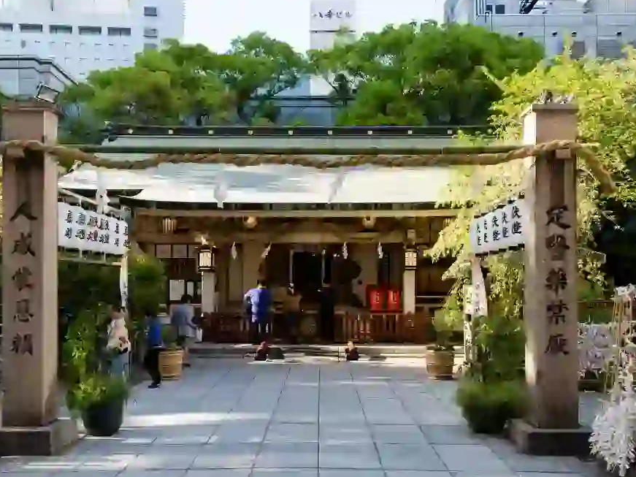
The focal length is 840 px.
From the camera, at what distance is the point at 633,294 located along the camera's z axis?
7.32m

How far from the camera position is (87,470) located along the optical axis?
7499 mm

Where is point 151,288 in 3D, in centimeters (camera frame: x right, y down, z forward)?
(-300, 91, 1507)

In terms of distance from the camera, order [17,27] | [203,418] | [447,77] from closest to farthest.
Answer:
[203,418] < [447,77] < [17,27]

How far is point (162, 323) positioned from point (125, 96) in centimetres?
1962

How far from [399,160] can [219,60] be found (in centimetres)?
2845

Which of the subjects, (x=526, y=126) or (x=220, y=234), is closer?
(x=526, y=126)

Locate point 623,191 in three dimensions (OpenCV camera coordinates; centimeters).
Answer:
(543, -83, 1488)

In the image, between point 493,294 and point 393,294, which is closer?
point 493,294

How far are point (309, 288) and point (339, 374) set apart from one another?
5979mm

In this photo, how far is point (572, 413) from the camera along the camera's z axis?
26.9ft

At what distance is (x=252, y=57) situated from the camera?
3693 centimetres

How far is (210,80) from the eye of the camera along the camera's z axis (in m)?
34.7

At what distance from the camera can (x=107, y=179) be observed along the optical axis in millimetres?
17881

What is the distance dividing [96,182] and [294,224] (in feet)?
17.0

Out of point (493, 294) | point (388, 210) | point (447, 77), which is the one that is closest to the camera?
point (493, 294)

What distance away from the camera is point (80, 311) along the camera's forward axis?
11922 millimetres

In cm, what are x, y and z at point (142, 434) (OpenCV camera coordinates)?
(-197, 221, 942)

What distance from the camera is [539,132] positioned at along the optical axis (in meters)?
8.47

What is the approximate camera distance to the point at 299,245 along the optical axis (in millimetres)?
21171

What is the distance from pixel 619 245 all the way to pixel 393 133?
9.20 m

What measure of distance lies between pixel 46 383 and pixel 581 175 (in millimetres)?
8479

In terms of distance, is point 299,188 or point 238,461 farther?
point 299,188
